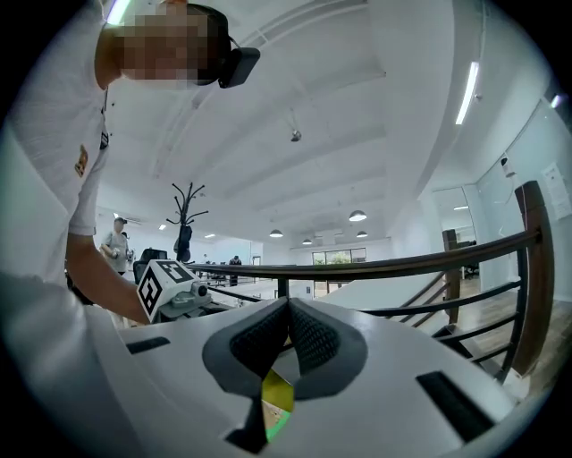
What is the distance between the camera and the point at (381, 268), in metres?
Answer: 0.51 m.
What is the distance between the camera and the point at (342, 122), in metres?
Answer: 2.74 m.
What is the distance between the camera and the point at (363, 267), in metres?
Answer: 0.57 m.
